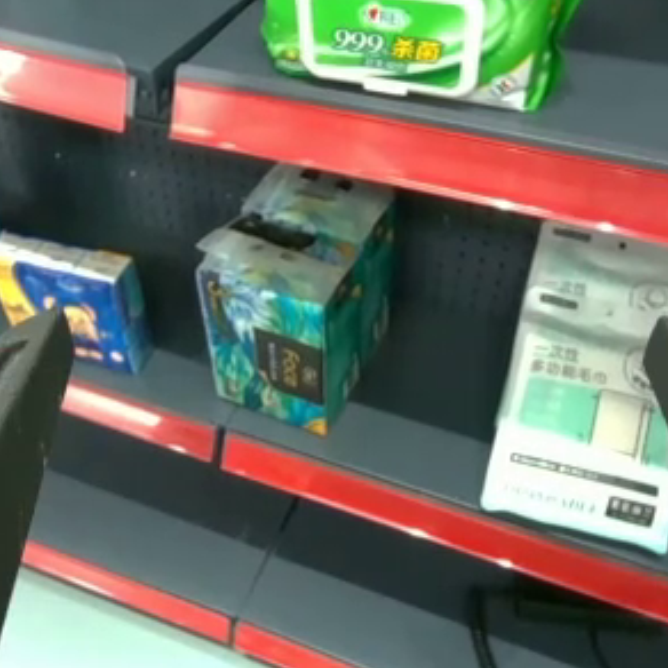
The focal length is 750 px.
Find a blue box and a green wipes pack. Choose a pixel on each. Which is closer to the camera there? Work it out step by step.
Blue box: pixel (46, 277), depth ≈ 74.0 cm
Green wipes pack: pixel (433, 21), depth ≈ 43.0 cm
Depths: 43.0 < 74.0
Closer to the camera: green wipes pack
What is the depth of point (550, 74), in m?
0.469
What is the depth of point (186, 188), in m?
0.860
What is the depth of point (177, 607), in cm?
98.2
